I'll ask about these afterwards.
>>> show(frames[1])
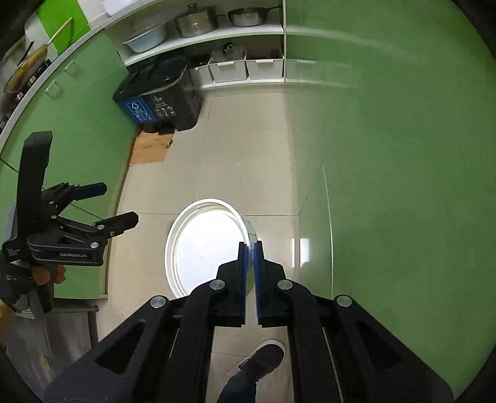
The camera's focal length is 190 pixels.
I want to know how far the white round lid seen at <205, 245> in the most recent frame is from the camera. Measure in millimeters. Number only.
152
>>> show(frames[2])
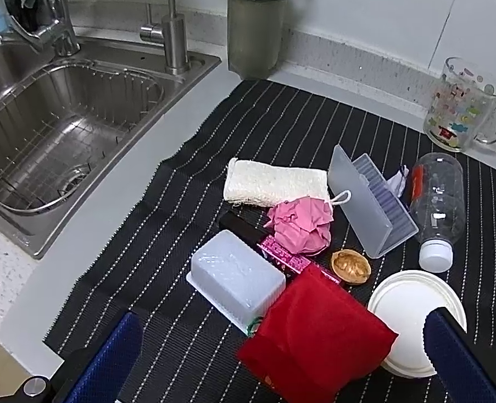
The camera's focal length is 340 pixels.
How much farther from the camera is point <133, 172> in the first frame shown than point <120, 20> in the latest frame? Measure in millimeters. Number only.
354
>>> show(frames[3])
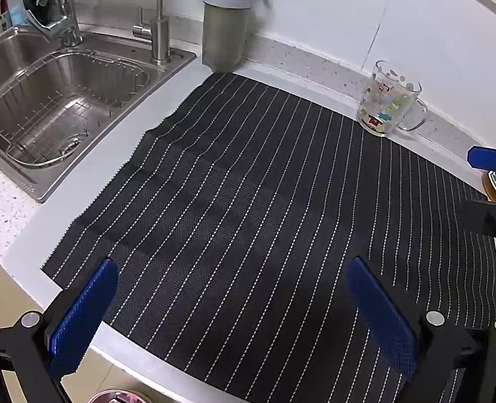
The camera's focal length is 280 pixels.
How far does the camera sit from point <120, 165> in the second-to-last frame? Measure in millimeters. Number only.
369
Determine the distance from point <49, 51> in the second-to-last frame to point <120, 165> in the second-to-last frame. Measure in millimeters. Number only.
418
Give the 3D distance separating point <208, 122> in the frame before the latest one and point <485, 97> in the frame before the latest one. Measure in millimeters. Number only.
343
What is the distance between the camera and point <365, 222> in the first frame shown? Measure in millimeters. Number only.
177
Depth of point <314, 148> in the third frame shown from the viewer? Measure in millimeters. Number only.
390
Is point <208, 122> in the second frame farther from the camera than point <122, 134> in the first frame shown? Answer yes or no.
no
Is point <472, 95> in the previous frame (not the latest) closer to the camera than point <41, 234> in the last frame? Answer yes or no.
no
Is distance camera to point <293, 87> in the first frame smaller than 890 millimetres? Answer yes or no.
yes
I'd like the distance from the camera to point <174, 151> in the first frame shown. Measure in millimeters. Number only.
953
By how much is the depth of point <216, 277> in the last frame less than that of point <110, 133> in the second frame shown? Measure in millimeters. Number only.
329
